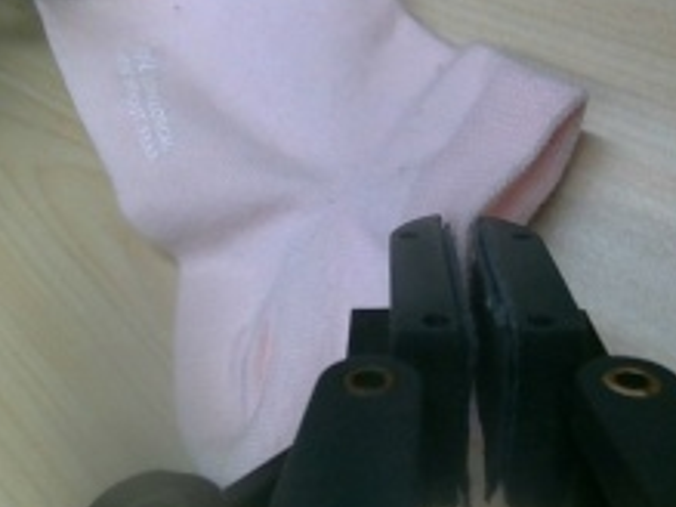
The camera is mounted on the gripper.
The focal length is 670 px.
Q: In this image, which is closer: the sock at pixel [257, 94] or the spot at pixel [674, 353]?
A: the spot at pixel [674, 353]
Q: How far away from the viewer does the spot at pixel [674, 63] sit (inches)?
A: 4.5 in
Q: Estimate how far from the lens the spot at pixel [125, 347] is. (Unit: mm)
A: 158 mm
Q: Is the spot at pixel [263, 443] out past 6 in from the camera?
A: no
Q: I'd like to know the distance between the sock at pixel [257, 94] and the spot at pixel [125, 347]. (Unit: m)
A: 0.065 m
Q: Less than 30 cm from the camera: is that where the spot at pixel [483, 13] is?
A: yes
